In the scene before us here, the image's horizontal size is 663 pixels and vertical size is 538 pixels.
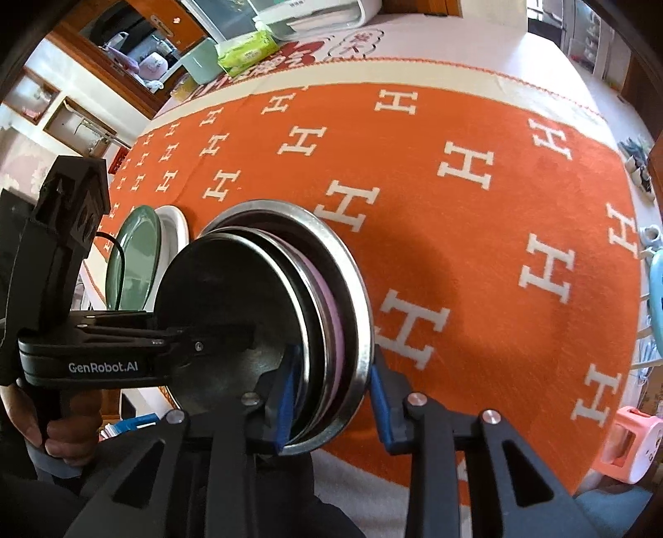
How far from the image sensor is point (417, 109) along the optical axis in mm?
207

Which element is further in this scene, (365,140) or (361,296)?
(365,140)

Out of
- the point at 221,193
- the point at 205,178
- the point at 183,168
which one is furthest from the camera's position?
the point at 183,168

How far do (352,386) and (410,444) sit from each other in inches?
1.87

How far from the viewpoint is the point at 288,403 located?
0.268 ft

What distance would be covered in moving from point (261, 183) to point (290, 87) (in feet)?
0.65

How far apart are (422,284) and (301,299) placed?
9.8 cm

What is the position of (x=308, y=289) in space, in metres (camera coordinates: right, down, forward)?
(-0.011, 0.002, 0.110)

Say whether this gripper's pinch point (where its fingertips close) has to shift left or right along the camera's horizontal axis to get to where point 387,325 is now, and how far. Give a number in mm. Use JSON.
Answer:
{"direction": "right", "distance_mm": 36}

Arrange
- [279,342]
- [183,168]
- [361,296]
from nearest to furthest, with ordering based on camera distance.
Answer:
[361,296]
[279,342]
[183,168]

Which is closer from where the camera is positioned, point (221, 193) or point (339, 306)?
point (339, 306)

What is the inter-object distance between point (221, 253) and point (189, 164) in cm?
31.3

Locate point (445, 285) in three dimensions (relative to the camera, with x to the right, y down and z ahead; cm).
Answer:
(7.7, 0.0, 16.2)

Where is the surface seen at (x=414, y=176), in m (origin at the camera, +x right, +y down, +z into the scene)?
(0.068, -0.091, 0.190)

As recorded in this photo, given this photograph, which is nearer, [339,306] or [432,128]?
[339,306]

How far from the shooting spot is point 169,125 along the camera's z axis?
0.45m

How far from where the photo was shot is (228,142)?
0.30 metres

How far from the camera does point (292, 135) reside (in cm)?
25.4

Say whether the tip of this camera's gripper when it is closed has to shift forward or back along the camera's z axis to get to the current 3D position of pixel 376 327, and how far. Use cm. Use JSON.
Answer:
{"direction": "forward", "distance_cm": 4.3}

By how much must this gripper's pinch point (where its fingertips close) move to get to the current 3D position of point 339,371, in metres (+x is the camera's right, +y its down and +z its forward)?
(0.002, 0.003, -0.018)

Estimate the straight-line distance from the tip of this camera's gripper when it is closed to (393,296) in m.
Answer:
0.07

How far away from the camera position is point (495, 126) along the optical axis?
0.17 meters

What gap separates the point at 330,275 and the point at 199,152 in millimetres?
357

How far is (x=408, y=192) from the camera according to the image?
0.617 feet

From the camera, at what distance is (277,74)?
326 millimetres

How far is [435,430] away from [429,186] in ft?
0.59

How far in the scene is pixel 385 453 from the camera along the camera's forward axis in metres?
0.14
